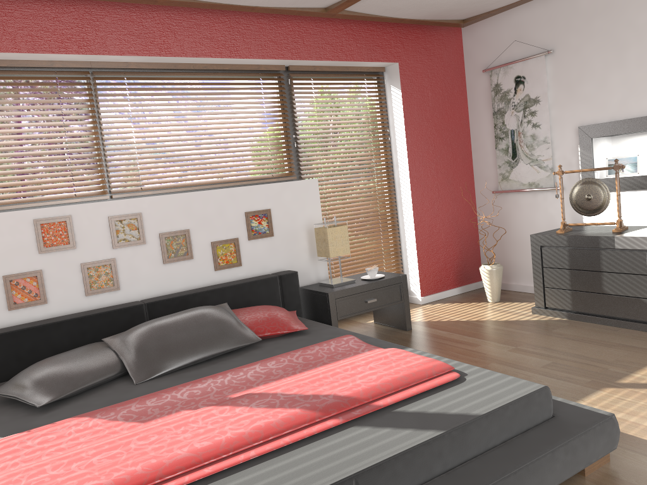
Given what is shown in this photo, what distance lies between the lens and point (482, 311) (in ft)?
14.8

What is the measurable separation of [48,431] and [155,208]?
5.65 feet

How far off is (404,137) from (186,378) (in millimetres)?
2984

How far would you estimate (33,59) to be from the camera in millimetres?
3406

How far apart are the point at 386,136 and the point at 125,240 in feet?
8.17

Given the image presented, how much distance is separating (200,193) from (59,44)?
121 centimetres

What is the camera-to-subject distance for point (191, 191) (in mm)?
4026

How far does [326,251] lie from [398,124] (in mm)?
1537

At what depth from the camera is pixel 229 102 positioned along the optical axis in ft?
13.6

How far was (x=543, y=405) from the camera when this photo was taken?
82.4 inches

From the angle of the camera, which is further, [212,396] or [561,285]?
[561,285]

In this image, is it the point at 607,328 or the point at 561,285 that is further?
the point at 561,285

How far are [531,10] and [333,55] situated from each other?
1.66 metres

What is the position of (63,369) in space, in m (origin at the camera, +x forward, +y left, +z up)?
(2.64, 1.22, -0.60)

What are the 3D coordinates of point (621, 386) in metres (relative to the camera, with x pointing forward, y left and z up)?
(2.77, -1.47, -0.71)

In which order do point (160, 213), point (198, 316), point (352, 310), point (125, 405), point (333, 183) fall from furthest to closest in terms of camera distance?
point (333, 183) → point (352, 310) → point (160, 213) → point (198, 316) → point (125, 405)

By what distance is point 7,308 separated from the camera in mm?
3154

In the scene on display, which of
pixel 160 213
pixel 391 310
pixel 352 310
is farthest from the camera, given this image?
pixel 391 310

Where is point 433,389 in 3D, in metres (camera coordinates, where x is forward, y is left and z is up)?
(2.20, -0.43, -0.58)

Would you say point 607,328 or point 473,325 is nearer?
point 607,328

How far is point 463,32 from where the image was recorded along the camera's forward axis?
5136mm

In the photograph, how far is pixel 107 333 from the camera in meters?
3.27

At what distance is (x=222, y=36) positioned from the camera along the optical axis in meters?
3.90
